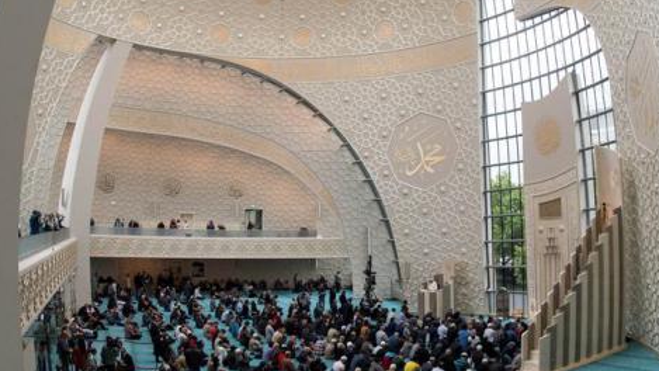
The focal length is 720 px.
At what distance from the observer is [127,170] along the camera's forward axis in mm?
36763

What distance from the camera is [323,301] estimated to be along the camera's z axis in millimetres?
29876

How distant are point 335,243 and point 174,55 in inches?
480

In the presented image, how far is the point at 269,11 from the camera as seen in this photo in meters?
32.2

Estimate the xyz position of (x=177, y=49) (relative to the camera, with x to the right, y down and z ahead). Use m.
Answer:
(-6.69, -5.97, 31.21)

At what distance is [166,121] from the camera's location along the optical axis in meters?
35.2

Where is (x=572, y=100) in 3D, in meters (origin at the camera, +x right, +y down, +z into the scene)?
(8.17, -2.87, 24.82)

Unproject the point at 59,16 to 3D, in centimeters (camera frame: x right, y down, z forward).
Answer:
(-1022, -642, 2660)

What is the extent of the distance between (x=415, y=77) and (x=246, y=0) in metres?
8.21

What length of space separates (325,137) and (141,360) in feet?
60.9

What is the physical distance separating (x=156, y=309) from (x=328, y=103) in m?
12.6

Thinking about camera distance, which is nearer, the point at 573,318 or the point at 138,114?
the point at 573,318

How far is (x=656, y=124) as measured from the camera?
1717 centimetres

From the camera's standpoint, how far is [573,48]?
84.4 feet

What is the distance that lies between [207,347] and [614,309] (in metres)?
11.3

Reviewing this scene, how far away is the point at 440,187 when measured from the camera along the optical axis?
3162 centimetres

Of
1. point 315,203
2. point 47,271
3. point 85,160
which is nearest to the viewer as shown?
point 47,271

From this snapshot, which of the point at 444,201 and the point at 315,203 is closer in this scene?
the point at 444,201

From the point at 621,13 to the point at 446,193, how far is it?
44.7 feet

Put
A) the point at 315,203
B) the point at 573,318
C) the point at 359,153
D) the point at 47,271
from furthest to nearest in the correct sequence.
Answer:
the point at 315,203
the point at 359,153
the point at 573,318
the point at 47,271

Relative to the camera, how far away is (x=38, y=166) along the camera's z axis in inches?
987

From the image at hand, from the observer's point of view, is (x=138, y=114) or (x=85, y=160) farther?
(x=138, y=114)

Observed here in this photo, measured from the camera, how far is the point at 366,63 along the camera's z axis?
32939 millimetres
